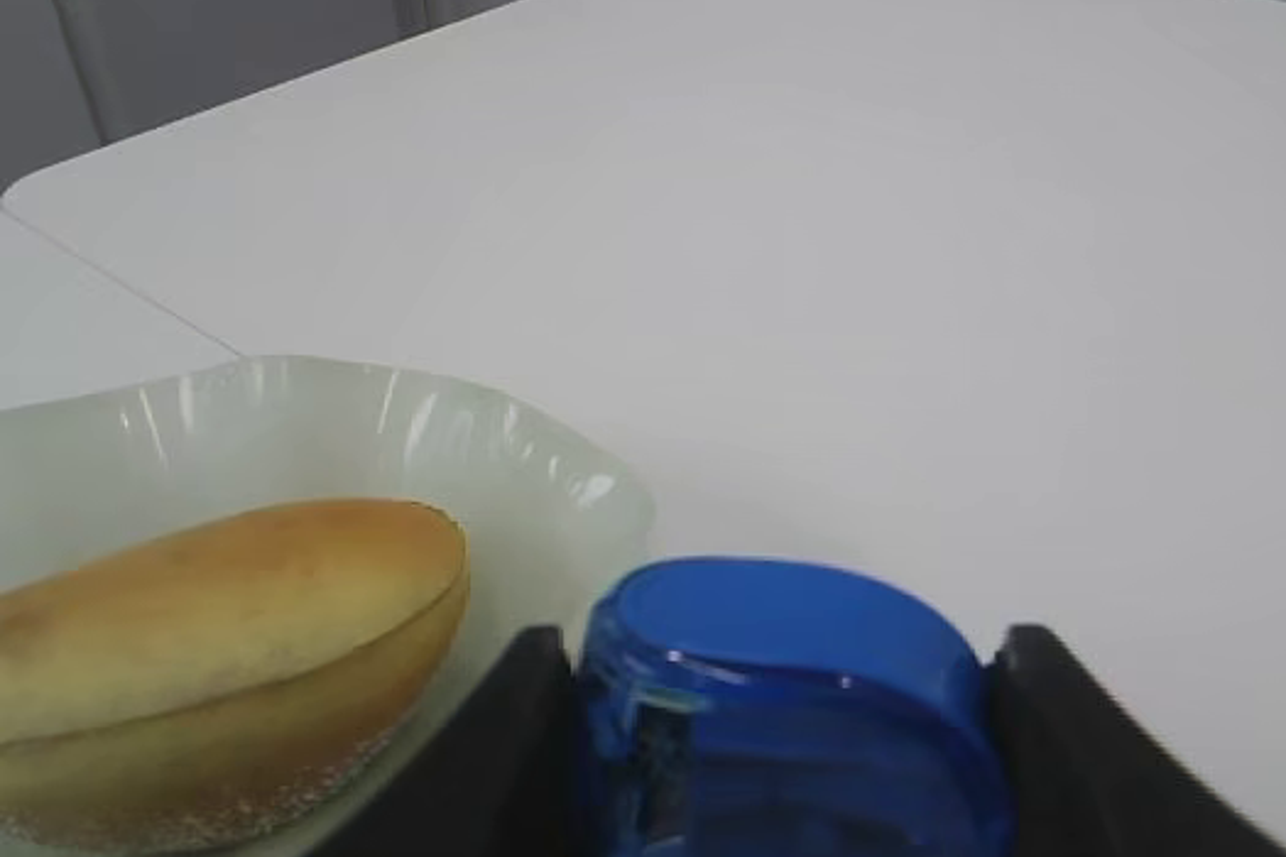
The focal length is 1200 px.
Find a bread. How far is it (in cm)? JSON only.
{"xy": [209, 674], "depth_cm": 24.8}
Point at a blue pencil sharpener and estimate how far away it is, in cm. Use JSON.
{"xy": [797, 809], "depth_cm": 10.4}
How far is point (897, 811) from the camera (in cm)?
10.3
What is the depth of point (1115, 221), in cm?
51.9
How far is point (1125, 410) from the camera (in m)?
0.410
